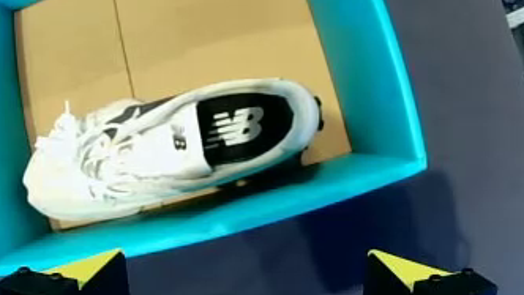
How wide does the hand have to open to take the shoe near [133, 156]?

0.072m

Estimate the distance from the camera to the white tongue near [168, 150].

0.236m

